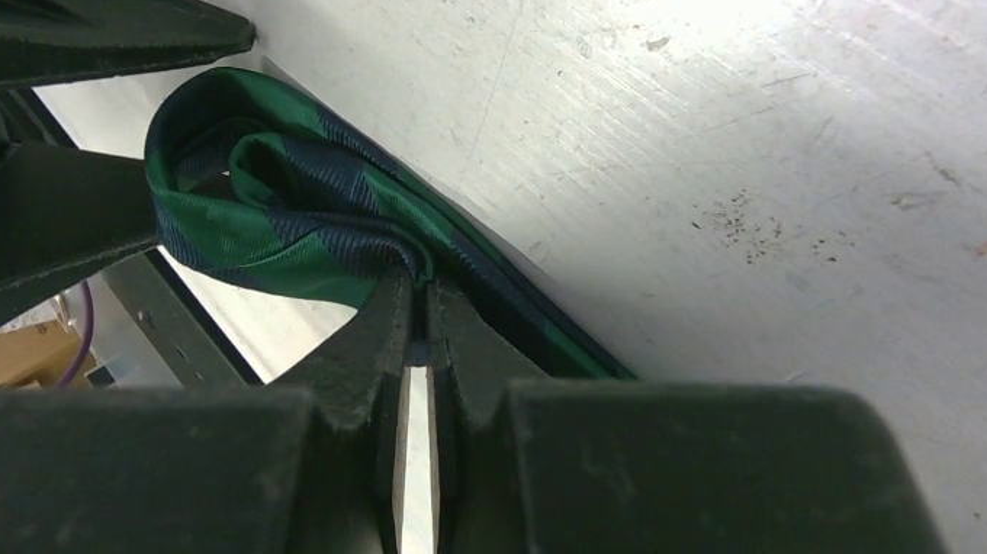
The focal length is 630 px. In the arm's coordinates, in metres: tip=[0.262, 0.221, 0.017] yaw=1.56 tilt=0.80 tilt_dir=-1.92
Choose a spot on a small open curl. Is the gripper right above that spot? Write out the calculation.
Small open curl: pixel (259, 199)
Going straight down, the gripper lands at: (441, 267)
Error right in the picture: about -0.037 m
Error up in the picture: about 0.014 m
Picture right, in the arm's axes = (cos(yaw), sin(yaw)) = (cos(1.56), sin(1.56)) = (0.011, 1.000)
Picture up, in the arm's axes = (-sin(yaw), cos(yaw)) = (-1.000, 0.011)
Move = error right * picture right + error up * picture up = -0.037 * (0.011, 1.000) + 0.014 * (-1.000, 0.011) = (-0.014, -0.037) m
Target = tip + move = (0.262, 0.221) + (-0.014, -0.037) = (0.248, 0.184) m
Distance to move = sqrt((-0.014)^2 + (-0.037)^2) = 0.040 m
Lined up (within 0.02 m)? 0.040 >= 0.02, so no
